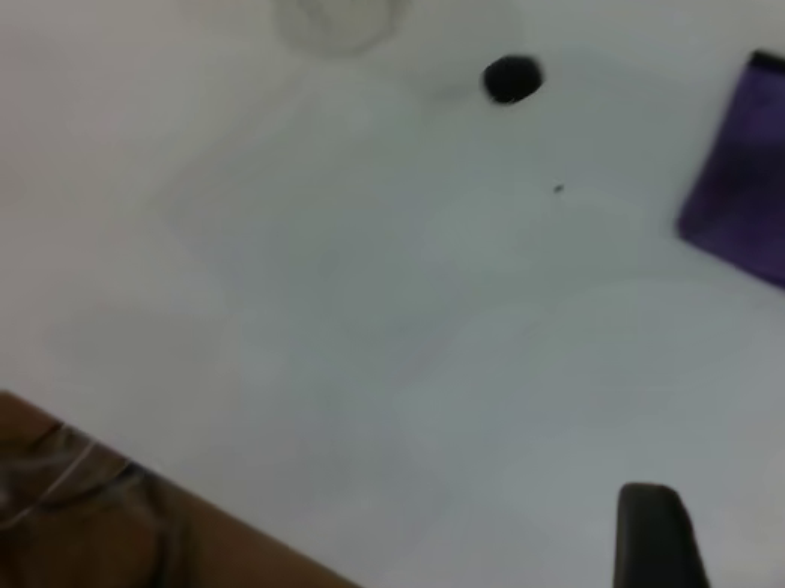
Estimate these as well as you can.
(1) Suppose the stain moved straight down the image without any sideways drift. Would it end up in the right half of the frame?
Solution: yes
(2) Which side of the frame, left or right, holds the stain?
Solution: right
